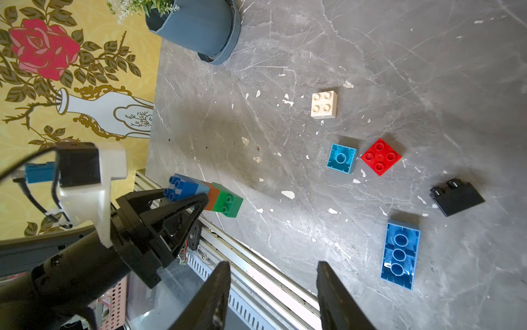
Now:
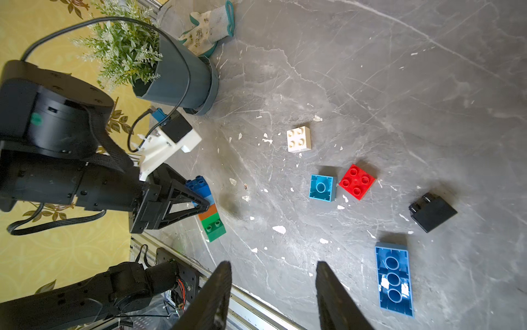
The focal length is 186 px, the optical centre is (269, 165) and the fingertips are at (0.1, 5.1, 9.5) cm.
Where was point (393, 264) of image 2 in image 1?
[401, 242]
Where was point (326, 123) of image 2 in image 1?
[357, 91]
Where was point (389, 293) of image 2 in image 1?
[391, 267]
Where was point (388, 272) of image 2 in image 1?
[394, 248]
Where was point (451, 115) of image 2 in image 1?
[502, 99]
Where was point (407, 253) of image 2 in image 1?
[419, 233]
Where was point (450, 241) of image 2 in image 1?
[464, 228]
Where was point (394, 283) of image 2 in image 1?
[399, 258]
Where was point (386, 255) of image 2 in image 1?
[396, 232]
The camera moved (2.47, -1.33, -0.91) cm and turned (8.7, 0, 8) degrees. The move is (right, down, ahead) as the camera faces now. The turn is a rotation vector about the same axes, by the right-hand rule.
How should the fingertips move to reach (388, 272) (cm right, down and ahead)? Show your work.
Match in image 1: (394, 248)
Lens distortion: small
With the camera's turn undone = (394, 248) rotated by (-8.7, 0, -8) degrees = (417, 264)
Parallax in x = 417 - 388 = 29 px
Pixels from centre = 417 - 269 = 148 px
Depth = (focal length * move right - pixels from centre * move ahead) / parallax = (186 * 2.47 - 148 * (-0.91)) / 29 = (459.42 - (-134.68)) / 29 = 594.1 / 29 = 20.5 cm
Right of the camera ~ 13.1 cm
Down from the camera ~ 11.0 cm
Offset = (right, down, depth) - fingertips = (13.1, 11.0, 20.5) - (0.1, 5.1, 9.5) = (13.0, 5.9, 11.0) cm
Is that point where the fingertips would close? no
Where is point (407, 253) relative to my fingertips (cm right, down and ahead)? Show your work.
Match in image 1: (419, 233)
Lens distortion: small
With the camera's turn undone = (419, 233) rotated by (-8.7, 0, -8) degrees = (439, 243)
Parallax in x = 439 - 407 = 32 px
Pixels from centre = 439 - 269 = 170 px
Depth = (focal length * move right - pixels from centre * move ahead) / parallax = (186 * 2.47 - 170 * (-0.91)) / 32 = (459.42 - (-154.7)) / 32 = 614.12 / 32 = 19.2 cm
Right of the camera ~ 14.3 cm
Down from the camera ~ 8.5 cm
Offset = (right, down, depth) - fingertips = (14.3, 8.5, 19.2) - (0.1, 5.1, 9.5) = (14.2, 3.4, 9.7) cm
Is that point where the fingertips would close? no
